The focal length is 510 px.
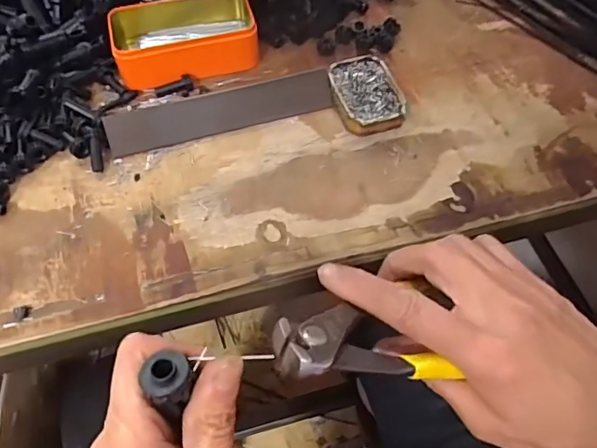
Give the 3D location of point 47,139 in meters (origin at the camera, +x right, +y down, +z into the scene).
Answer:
(-0.232, -0.078, 0.475)

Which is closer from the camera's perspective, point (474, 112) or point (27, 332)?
point (27, 332)

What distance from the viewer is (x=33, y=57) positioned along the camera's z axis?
0.500m

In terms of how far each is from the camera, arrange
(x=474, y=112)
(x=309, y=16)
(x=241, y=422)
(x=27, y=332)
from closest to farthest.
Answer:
(x=27, y=332)
(x=474, y=112)
(x=309, y=16)
(x=241, y=422)

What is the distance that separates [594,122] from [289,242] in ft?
1.048

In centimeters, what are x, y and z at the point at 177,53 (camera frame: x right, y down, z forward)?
(-12.1, -17.1, 51.6)

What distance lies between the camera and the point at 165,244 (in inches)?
17.07

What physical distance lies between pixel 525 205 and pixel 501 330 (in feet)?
0.866

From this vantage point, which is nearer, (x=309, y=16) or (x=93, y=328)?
(x=93, y=328)

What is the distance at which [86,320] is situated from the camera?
15.73 inches

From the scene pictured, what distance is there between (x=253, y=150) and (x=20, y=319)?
0.241m

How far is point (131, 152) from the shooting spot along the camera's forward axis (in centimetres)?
48.4

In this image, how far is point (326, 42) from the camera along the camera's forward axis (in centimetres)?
55.0

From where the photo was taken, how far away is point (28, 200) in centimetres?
45.5

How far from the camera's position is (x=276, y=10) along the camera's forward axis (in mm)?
576

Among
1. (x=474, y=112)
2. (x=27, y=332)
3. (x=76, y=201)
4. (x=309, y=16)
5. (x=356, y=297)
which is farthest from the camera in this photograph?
(x=309, y=16)

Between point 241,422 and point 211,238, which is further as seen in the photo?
point 241,422

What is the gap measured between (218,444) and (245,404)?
0.844 meters

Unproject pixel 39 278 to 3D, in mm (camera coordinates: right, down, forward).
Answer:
(-209, 44, 415)

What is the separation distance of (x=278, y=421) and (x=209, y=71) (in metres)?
0.734

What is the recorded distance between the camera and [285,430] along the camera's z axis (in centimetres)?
101.8

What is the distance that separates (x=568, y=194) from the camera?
45.8cm

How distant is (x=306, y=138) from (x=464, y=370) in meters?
0.311
